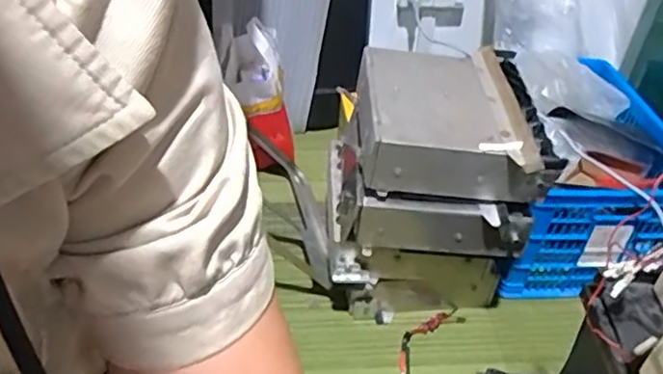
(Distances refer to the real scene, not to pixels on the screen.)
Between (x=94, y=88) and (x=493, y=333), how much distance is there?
1.05m

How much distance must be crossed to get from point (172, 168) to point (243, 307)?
0.204 ft

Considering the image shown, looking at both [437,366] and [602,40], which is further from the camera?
[602,40]

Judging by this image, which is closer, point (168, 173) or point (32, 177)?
point (32, 177)

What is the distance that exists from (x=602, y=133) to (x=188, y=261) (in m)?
1.11

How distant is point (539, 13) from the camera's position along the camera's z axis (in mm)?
1467

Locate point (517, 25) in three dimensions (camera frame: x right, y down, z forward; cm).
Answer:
(45.0, -39.1, 150.9)

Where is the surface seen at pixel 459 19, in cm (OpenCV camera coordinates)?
(34.2, -44.8, 166.8)

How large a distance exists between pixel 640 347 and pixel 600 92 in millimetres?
821

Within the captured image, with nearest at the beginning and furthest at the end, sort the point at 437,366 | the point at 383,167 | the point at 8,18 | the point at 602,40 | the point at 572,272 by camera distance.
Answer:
1. the point at 8,18
2. the point at 383,167
3. the point at 437,366
4. the point at 572,272
5. the point at 602,40

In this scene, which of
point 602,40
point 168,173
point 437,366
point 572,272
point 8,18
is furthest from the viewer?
point 602,40

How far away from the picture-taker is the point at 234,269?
231 millimetres

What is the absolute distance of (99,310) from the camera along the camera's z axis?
22.0cm

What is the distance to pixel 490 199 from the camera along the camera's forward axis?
0.90 m

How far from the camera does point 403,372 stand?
102.5 centimetres

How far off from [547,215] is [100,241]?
957 millimetres

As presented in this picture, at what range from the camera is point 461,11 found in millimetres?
1641

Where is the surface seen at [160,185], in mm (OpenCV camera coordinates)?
(-57, 0, 209)

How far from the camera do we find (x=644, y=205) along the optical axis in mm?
1047

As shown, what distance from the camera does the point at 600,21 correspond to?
146.0 centimetres

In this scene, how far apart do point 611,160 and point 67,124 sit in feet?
3.64

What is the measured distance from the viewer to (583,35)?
4.864 feet

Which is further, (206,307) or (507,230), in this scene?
(507,230)
